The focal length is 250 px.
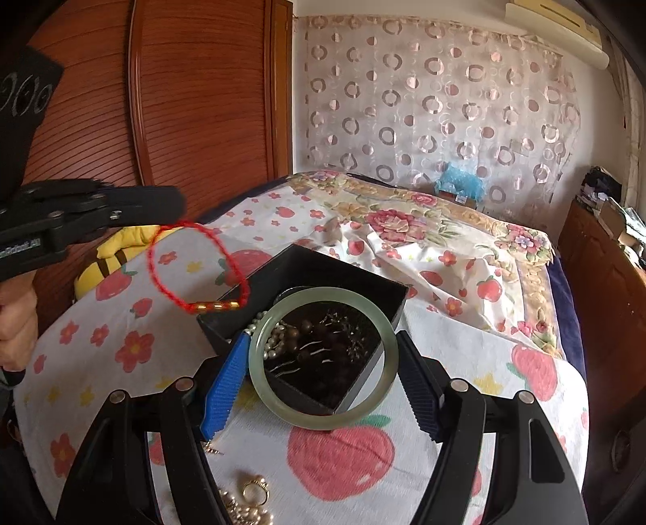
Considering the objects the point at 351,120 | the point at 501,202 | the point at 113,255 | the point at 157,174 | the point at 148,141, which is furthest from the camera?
the point at 351,120

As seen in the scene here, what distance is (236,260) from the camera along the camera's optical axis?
0.328 meters

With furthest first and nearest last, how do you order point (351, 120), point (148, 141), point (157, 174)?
1. point (351, 120)
2. point (157, 174)
3. point (148, 141)

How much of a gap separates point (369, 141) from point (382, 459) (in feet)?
6.724

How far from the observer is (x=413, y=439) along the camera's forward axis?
5.95 inches

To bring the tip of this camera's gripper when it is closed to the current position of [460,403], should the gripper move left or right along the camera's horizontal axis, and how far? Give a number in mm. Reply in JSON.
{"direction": "right", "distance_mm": 43}

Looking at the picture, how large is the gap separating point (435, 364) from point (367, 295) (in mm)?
141

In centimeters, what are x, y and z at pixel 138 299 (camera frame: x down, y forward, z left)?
(3.5, 26.4, 24.4)

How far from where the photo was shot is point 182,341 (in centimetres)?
22.1

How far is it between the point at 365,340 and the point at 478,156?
188.8 cm

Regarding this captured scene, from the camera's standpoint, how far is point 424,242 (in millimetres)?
862

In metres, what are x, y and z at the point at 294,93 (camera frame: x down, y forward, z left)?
(-1.585, 1.782, 0.244)

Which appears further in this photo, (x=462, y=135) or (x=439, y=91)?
(x=462, y=135)

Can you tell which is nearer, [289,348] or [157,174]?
[289,348]

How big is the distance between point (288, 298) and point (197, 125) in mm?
993

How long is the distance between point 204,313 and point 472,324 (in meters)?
0.568

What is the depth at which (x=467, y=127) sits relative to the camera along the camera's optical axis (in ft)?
4.408

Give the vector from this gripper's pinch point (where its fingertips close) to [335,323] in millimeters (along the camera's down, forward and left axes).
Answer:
(11, 97, -12)

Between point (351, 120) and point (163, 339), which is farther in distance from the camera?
point (351, 120)

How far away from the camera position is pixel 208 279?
0.296m

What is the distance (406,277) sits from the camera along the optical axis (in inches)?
27.39

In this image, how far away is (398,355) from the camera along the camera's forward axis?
102mm

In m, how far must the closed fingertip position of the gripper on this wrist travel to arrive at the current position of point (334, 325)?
0.097

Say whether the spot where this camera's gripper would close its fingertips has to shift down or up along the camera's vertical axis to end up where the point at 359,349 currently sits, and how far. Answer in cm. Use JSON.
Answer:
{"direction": "down", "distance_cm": 2.9}

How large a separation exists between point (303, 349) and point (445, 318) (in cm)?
15.8

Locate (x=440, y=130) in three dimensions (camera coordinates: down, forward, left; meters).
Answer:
(-1.043, 1.465, -0.873)

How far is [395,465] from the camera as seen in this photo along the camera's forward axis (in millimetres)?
136
